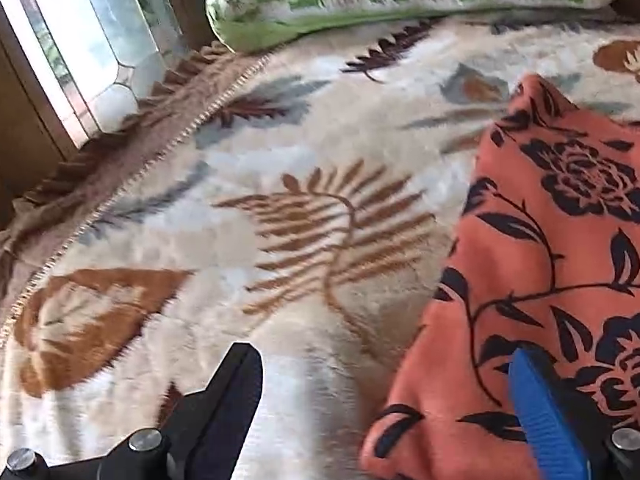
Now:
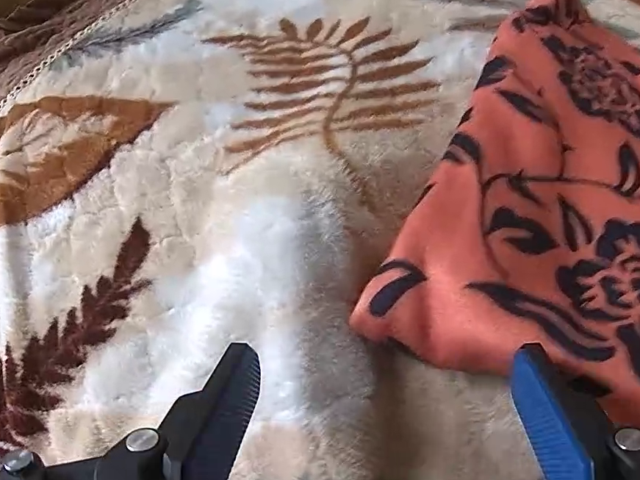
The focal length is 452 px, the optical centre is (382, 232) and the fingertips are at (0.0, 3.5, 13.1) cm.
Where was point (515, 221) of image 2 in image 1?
[506, 347]
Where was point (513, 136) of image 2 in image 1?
[499, 260]
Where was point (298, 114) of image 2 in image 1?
[304, 270]
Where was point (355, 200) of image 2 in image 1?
[356, 350]
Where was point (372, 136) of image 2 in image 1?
[368, 285]
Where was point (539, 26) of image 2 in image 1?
[519, 132]
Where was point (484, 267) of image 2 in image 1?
[477, 399]
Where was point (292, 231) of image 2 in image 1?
[301, 386]
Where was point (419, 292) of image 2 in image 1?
[418, 431]
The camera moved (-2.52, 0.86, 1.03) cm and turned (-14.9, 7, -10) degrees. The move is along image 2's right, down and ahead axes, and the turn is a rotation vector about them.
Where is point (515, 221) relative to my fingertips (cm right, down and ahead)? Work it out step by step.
Match in image 1: (506, 347)
Lens distortion: small
Without the rotation = (506, 347) rotated by (14.9, -7, 10) degrees = (435, 240)
Parallax in x = 435 - 515 = -80 px
Pixels from centre = 435 - 382 = 53 px
Depth = (focal length × move right - pixels from centre × move ahead) / parallax = (452 × (-2.52) - 53 × 1.03) / (-80) = (-1139.04 - 54.59) / (-80) = -1193.63 / (-80) = 14.9 cm
Right of the camera ≈ 4.6 cm
Down from the camera ≈ -0.4 cm
From the fingertips = (right, down, depth) - fingertips = (4.6, -0.4, 14.9) - (0.0, 3.5, 13.1) = (4.6, -3.9, 1.8) cm
Between the fingers? no
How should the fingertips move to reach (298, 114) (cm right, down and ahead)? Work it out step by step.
Match in image 1: (304, 270)
Lens distortion: small
Without the rotation = (304, 270) rotated by (14.9, -7, 10) degrees = (249, 131)
Parallax in x = 249 - 298 = -49 px
Pixels from centre = 249 - 382 = -133 px
Depth = (focal length × move right - pixels from centre × move ahead) / parallax = (452 × (-2.52) - (-133) × 1.03) / (-49) = (-1139.04 - (-136.99)) / (-49) = -1002.05 / (-49) = 20.4 cm
Right of the camera ≈ -3.9 cm
Down from the camera ≈ -5.5 cm
From the fingertips = (right, down, depth) - fingertips = (-3.9, -5.5, 20.4) - (0.0, 3.5, 13.1) = (-3.9, -9.0, 7.3) cm
Between the fingers? no
